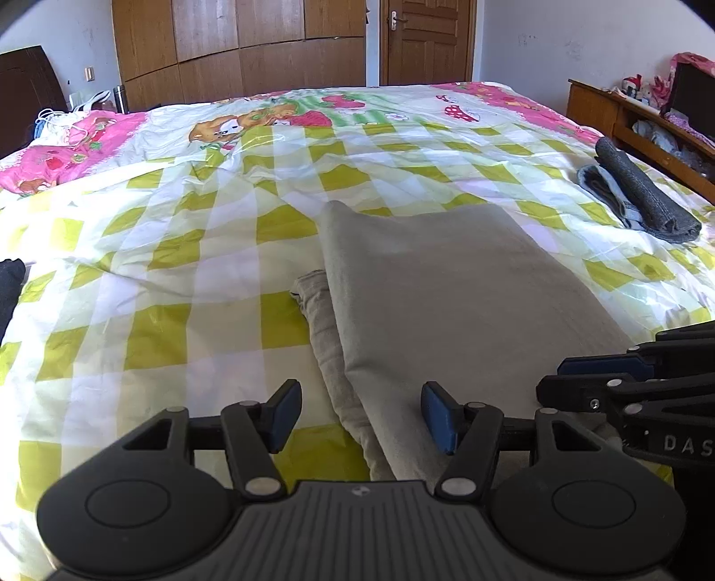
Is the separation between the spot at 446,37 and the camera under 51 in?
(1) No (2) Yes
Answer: 1
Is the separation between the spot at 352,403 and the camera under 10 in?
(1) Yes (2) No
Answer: 1
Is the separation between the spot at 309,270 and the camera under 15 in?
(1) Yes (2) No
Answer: 1
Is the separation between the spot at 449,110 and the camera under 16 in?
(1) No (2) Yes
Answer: 1
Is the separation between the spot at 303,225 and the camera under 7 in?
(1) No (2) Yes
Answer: 1
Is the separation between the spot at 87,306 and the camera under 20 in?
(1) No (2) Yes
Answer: 2
